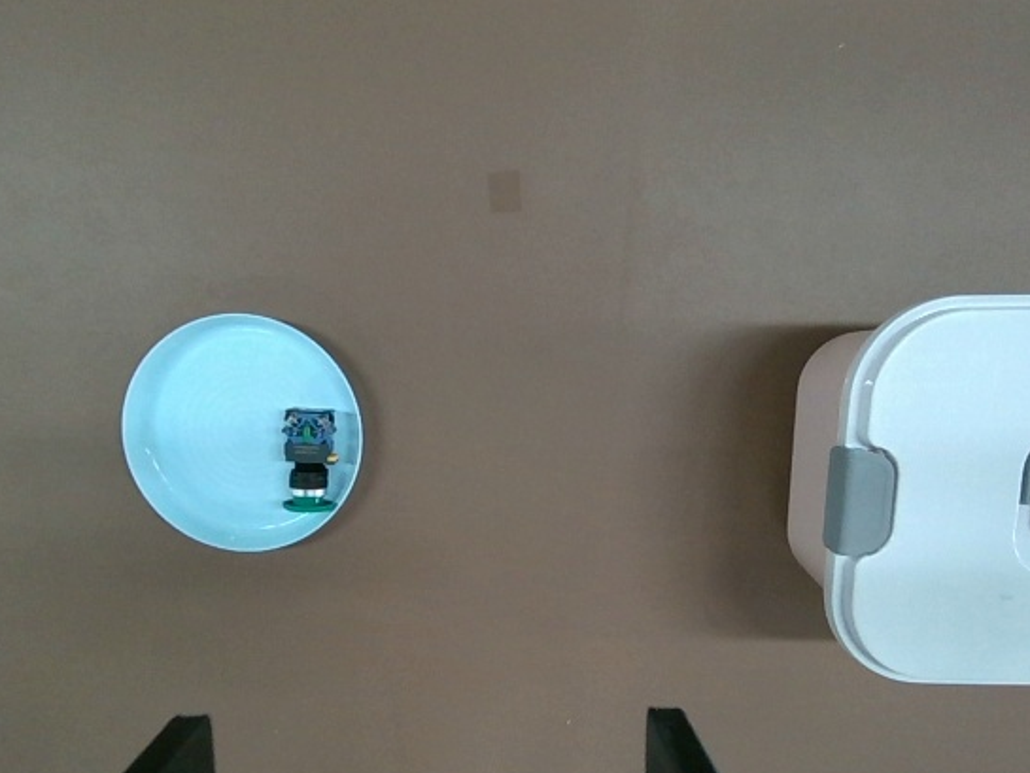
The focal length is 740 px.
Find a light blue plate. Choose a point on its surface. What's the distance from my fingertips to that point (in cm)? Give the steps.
Where the fingertips would meet: at (434, 723), depth ≈ 16.4 cm
Light blue plate: at (212, 392), depth ≈ 57.0 cm
Forward = object depth - fingertip depth = 57.0 - 16.4 = 40.6 cm
Right of the fingertips ≈ -19.9 cm
Down from the fingertips ≈ -10.5 cm
Straight-line distance = √(forward² + right² + down²) = √(40.6² + (-19.9)² + (-10.5)²) = 46.4 cm
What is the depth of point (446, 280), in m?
0.556
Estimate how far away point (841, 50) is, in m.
0.527
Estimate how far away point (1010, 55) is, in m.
0.527
